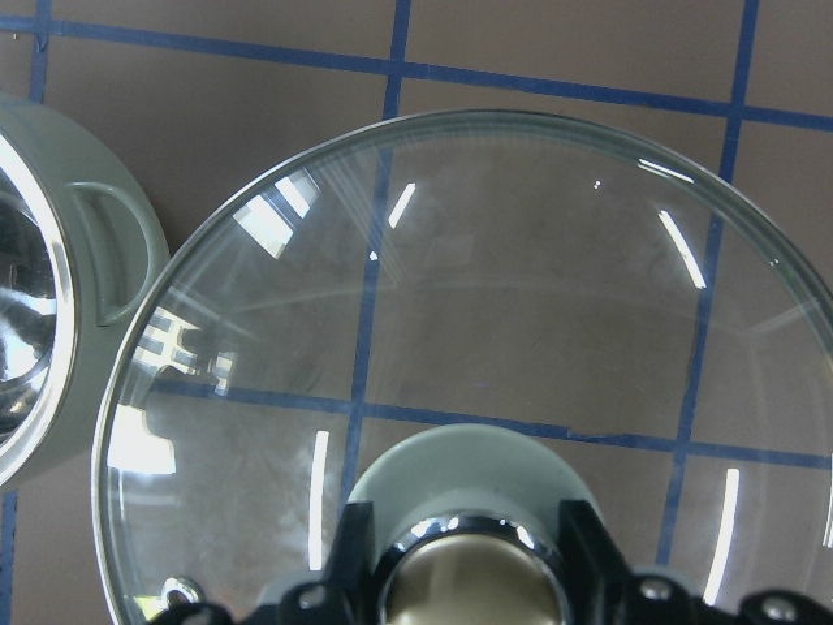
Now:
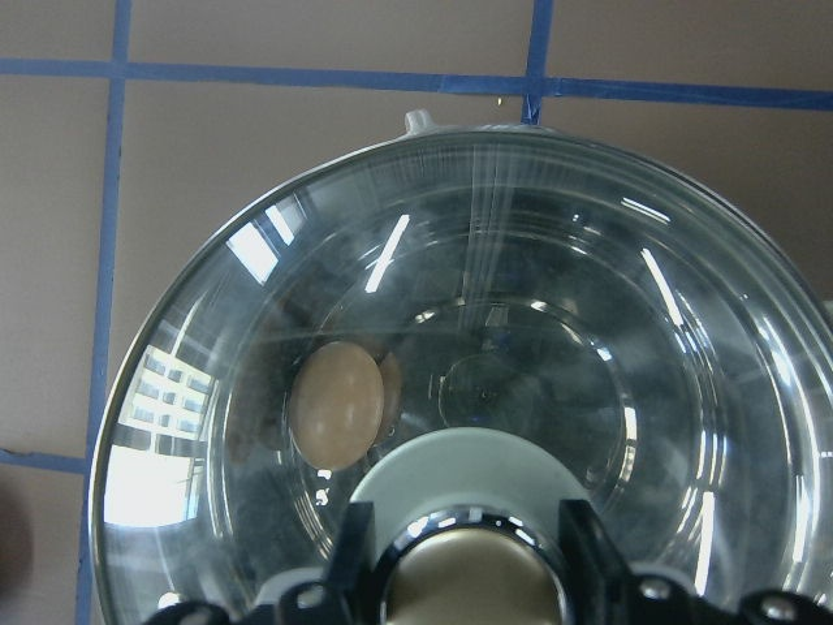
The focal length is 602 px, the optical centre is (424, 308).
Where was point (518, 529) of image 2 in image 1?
moved
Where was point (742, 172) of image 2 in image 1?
[197, 104]
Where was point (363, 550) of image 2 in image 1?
on the gripper
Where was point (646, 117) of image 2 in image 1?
[126, 57]
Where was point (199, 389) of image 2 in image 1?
out of view
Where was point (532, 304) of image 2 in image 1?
out of view
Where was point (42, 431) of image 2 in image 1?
out of view
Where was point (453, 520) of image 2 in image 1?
moved
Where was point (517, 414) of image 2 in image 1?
out of view
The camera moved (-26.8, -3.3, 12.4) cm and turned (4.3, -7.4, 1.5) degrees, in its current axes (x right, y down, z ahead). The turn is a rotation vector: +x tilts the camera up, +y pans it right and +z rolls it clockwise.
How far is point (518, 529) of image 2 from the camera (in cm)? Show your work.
Match in image 1: it moved, so can't triangulate
Estimated depth ≈ 14.1 cm
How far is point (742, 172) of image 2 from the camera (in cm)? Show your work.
Match in image 1: (197, 104)
Lens distortion: small
With the camera's turn undone = (197, 104) rotated by (-4.3, 7.4, -1.5) degrees = (282, 165)
Shift in x = 282 − 742 = -460 px
Pixels from centre = 282 − 424 = -142 px
Depth = (focal length × move right − pixels from centre × move ahead) ÷ shift = (602 × (-26.8) − (-142) × 12.4) ÷ (-460) = (-16133.6 − (-1760.8)) ÷ (-460) = -14372.8 ÷ (-460) = 31.2 cm
